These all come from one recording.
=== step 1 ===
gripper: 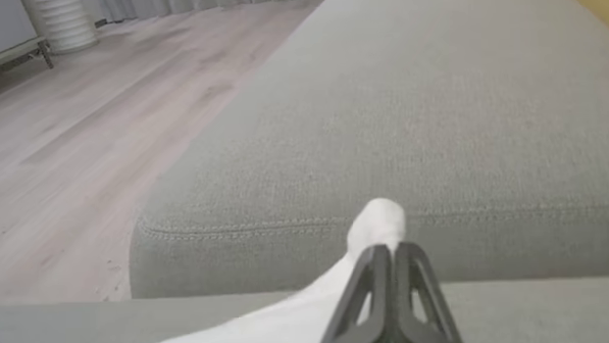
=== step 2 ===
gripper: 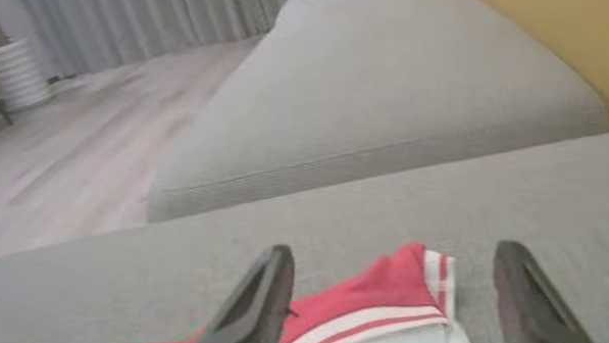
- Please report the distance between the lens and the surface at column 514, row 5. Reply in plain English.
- The z-distance from the camera to the surface at column 514, row 5 is 3.1 feet.
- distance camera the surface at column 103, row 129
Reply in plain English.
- The camera is separated from the surface at column 103, row 129 by 7.7 feet.
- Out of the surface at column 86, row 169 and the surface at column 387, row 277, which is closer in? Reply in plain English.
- Of the surface at column 86, row 169 and the surface at column 387, row 277, the shallower in depth is the surface at column 387, row 277.
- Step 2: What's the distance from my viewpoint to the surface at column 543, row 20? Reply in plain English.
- Along the camera's viewing axis, the surface at column 543, row 20 is 2.6 feet out.
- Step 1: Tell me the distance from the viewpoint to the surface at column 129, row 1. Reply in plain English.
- From the lens, the surface at column 129, row 1 is about 12.5 feet away.
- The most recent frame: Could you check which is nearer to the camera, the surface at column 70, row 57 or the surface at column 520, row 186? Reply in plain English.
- In the comparison between the surface at column 70, row 57 and the surface at column 520, row 186, the closer to the camera is the surface at column 520, row 186.
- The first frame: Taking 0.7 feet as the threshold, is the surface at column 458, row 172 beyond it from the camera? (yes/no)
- Yes
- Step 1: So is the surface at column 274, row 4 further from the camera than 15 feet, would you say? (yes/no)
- No
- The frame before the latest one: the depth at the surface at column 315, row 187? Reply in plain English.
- From where the picture was taken, the surface at column 315, row 187 is about 1.4 feet away.
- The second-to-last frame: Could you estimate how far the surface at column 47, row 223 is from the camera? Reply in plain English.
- The camera depth at the surface at column 47, row 223 is 4.2 feet.
